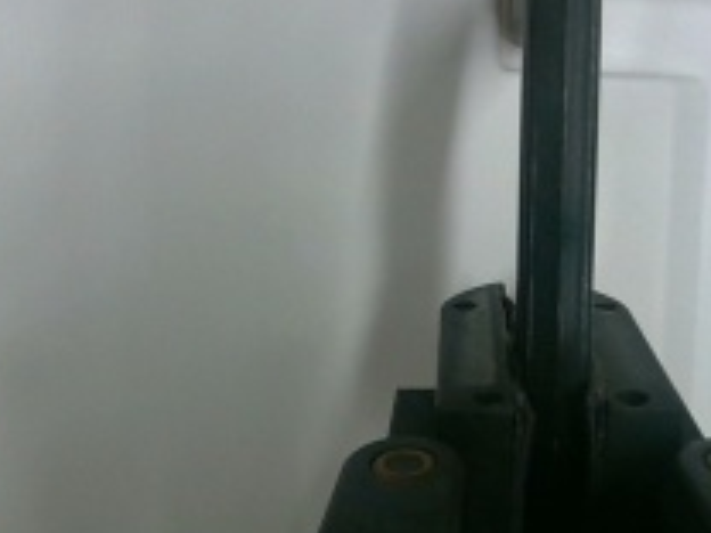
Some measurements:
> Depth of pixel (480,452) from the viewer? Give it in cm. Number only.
7.7
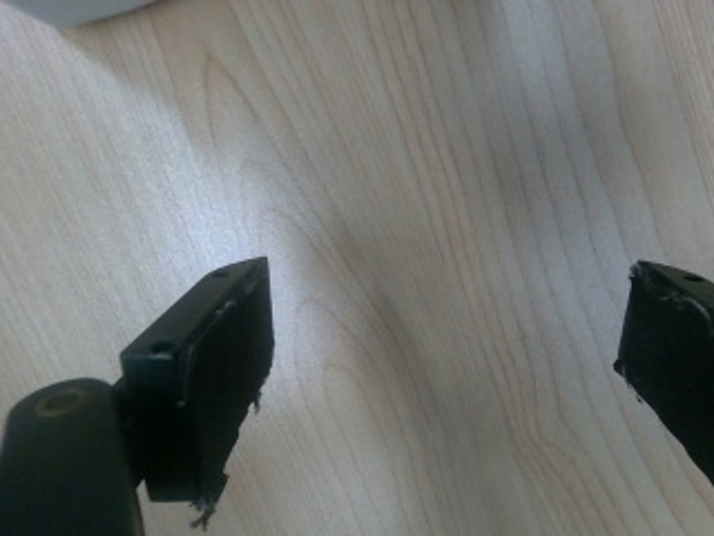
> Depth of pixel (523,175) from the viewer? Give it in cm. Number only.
14.3
